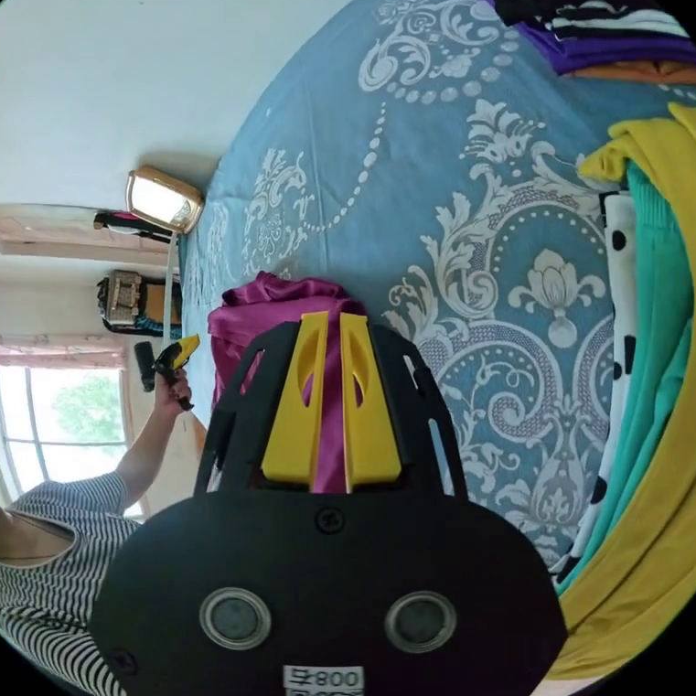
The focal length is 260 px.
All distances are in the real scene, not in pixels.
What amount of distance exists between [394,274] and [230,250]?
2.626ft

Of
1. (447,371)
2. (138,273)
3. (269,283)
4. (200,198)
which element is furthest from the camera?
(138,273)

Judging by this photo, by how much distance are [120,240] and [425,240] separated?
3.515 meters

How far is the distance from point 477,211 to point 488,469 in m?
0.290

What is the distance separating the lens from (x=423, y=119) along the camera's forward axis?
0.274 m

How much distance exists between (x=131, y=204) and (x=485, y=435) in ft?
7.403

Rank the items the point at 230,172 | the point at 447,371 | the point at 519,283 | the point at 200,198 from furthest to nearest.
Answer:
the point at 200,198 → the point at 230,172 → the point at 447,371 → the point at 519,283

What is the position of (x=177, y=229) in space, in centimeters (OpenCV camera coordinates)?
(-133.3, -91.2, 159.1)

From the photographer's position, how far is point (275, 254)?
0.609 meters

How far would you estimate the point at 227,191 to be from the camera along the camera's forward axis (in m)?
0.949

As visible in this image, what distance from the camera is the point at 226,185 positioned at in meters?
0.966

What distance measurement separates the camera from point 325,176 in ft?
1.483

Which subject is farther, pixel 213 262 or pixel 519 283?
pixel 213 262

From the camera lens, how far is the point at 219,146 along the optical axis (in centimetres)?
98.7

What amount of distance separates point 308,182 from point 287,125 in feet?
0.964

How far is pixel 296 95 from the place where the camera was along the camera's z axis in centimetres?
51.7

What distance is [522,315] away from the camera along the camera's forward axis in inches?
8.85

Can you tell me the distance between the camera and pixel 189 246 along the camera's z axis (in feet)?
5.191

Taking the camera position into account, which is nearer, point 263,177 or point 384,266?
point 384,266

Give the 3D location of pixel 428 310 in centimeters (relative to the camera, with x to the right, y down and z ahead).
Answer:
(10.0, -4.5, 30.7)

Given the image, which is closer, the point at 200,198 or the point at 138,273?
the point at 200,198

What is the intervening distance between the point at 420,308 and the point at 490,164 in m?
0.199

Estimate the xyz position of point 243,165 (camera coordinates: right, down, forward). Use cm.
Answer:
(-41.3, -72.7, 80.7)
